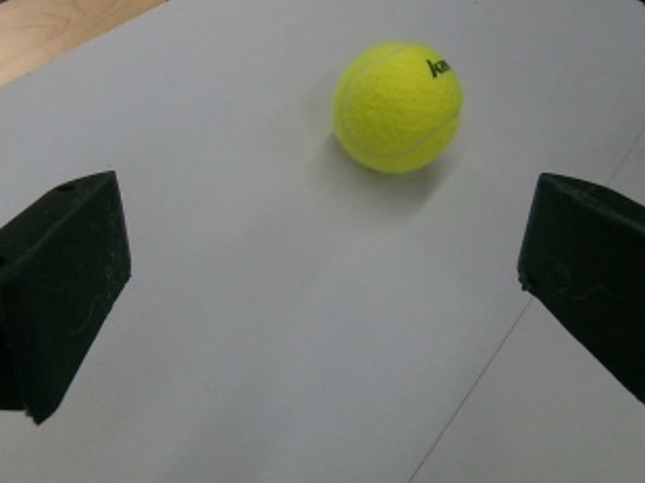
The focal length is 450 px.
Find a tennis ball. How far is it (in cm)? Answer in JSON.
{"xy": [398, 90], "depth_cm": 20.8}
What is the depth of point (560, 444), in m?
0.194
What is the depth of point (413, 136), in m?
0.214
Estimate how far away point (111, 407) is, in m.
0.183
